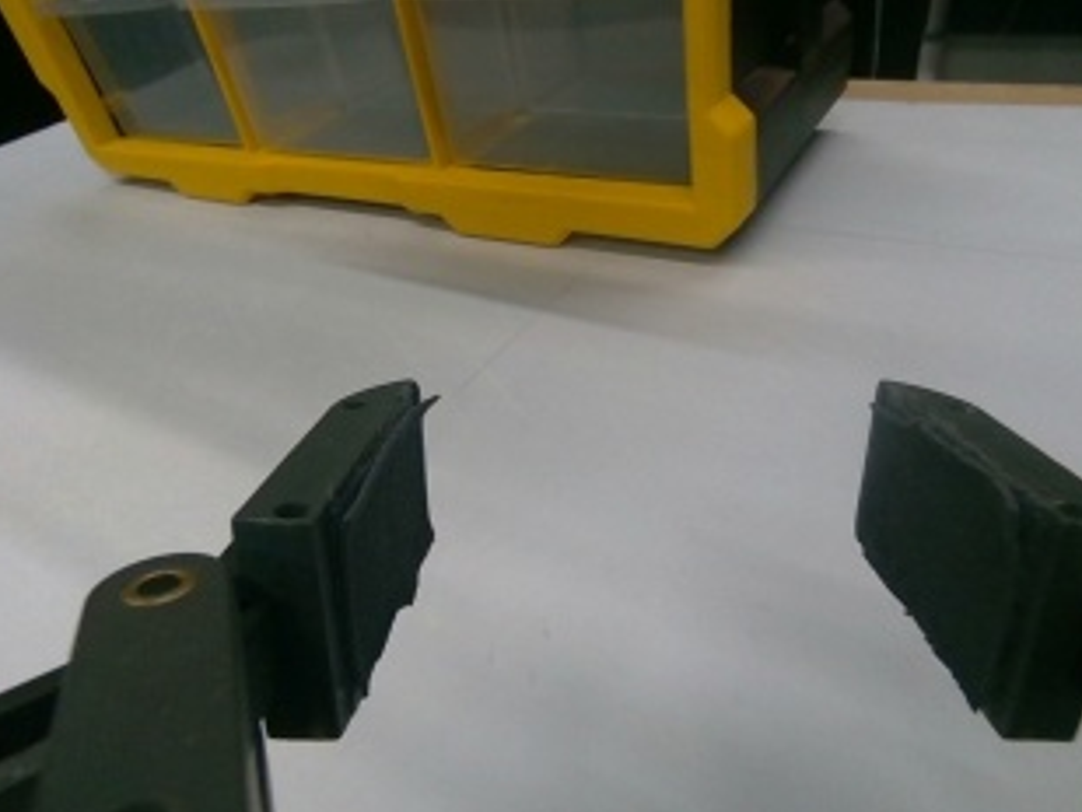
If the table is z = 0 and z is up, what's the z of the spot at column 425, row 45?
About 7.3cm
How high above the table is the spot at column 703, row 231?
About 1.7cm
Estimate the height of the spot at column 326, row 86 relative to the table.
About 5.7cm
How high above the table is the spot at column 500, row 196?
About 2.1cm
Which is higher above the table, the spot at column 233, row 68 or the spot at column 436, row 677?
The spot at column 233, row 68
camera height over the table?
About 14.3cm
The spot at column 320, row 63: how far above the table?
About 6.7cm
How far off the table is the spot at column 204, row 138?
About 2.7cm
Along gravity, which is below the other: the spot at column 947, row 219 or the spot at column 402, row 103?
The spot at column 947, row 219
